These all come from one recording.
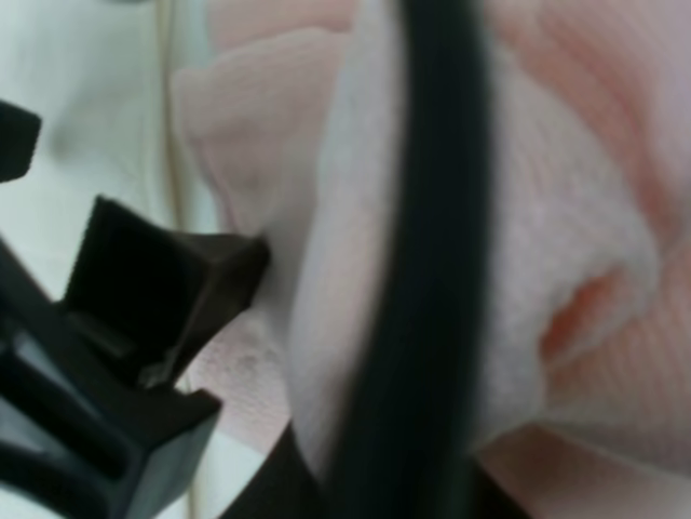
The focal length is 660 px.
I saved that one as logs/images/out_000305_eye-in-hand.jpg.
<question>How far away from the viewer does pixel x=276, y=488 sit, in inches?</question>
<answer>3.4</answer>
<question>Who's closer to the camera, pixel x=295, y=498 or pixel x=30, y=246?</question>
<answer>pixel x=295, y=498</answer>
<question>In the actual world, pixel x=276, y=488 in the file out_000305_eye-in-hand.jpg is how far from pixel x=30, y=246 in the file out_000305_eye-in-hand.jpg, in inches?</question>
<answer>8.5</answer>
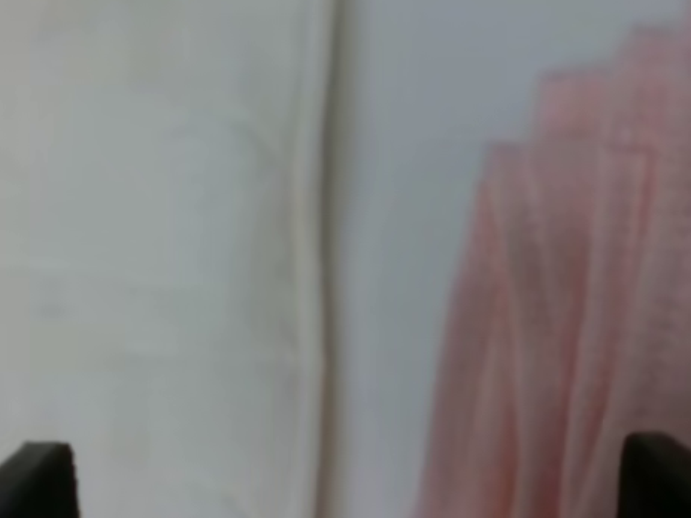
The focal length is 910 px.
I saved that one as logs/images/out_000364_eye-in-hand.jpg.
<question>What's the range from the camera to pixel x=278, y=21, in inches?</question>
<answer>8.9</answer>
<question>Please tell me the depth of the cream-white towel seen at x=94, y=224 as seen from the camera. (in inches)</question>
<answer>9.6</answer>
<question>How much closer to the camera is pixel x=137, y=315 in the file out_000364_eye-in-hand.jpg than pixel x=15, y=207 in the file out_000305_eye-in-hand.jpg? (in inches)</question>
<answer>1.4</answer>
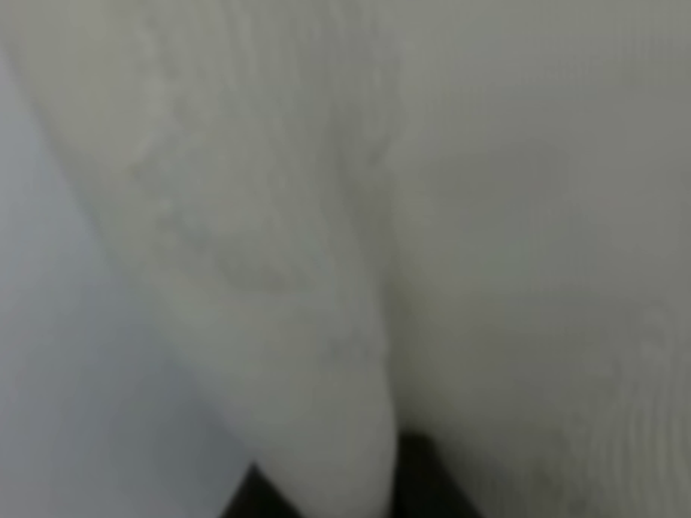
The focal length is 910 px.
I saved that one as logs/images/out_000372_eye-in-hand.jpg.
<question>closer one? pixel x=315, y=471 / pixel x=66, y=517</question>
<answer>pixel x=315, y=471</answer>
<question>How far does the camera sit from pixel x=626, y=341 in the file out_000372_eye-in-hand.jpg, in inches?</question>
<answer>4.5</answer>
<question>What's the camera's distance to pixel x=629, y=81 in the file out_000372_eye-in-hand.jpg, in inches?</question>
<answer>4.2</answer>
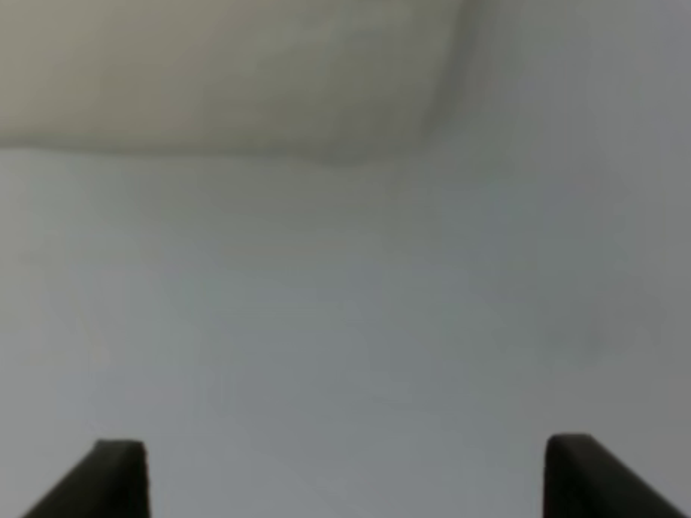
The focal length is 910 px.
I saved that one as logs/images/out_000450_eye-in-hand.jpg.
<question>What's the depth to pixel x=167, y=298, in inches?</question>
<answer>8.1</answer>
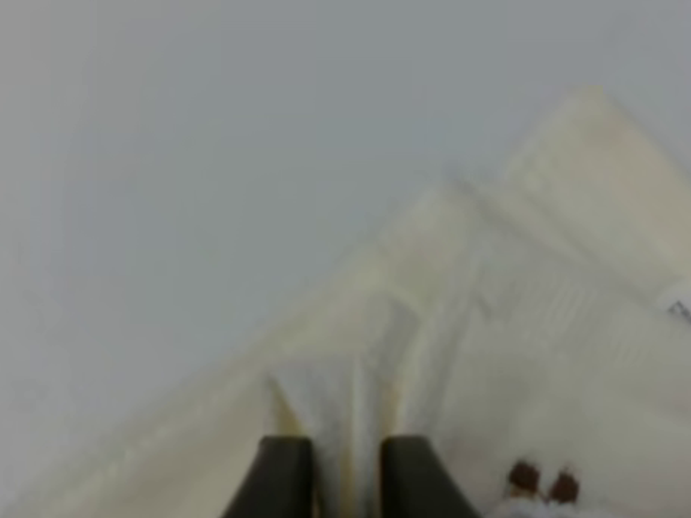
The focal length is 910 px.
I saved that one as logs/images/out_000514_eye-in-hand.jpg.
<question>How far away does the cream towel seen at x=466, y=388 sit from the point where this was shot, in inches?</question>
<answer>6.4</answer>
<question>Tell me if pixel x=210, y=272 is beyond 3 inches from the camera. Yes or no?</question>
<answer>Yes.</answer>
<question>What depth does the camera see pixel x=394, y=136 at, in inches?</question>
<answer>7.3</answer>
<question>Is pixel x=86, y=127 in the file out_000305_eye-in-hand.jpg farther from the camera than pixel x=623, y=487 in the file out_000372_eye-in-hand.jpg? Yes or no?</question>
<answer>Yes.</answer>
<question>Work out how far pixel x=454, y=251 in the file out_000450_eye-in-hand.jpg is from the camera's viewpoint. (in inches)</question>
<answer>8.3</answer>
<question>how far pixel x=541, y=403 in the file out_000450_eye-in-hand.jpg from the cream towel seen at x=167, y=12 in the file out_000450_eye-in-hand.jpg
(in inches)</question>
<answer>5.0</answer>
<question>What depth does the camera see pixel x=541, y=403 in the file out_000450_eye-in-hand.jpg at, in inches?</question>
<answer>8.9</answer>
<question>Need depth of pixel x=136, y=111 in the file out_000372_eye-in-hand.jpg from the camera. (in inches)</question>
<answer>4.0</answer>
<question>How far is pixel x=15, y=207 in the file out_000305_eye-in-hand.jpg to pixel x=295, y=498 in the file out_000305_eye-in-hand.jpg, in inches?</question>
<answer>9.0</answer>
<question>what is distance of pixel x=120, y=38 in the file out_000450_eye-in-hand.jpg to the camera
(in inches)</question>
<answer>7.4</answer>
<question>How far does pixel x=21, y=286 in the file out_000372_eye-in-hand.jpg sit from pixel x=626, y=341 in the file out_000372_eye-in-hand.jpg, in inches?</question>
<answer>3.0</answer>
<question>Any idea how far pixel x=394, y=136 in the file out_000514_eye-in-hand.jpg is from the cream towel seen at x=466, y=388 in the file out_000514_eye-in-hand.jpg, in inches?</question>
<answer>2.1</answer>
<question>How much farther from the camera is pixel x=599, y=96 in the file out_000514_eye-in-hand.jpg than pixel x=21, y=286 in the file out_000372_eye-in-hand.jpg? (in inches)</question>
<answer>2.9</answer>
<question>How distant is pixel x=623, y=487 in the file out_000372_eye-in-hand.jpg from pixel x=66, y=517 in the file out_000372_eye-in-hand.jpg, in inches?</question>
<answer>2.9</answer>
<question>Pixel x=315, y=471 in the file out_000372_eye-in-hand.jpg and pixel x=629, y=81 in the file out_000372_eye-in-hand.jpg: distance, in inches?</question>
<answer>2.2</answer>
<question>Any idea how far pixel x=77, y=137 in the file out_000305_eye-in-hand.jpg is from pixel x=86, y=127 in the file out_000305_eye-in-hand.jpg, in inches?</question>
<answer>0.3</answer>
